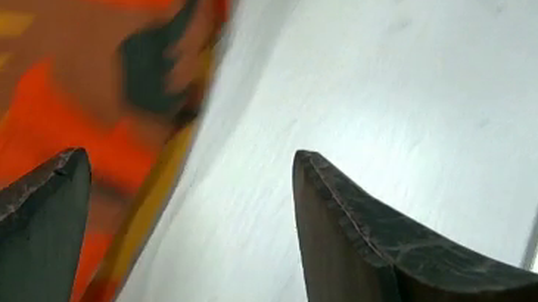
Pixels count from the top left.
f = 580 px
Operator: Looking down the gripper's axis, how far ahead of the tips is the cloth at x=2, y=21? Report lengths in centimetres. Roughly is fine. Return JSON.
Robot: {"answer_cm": 12}
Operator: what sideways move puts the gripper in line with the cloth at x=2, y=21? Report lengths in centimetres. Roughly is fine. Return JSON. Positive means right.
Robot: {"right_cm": -9}
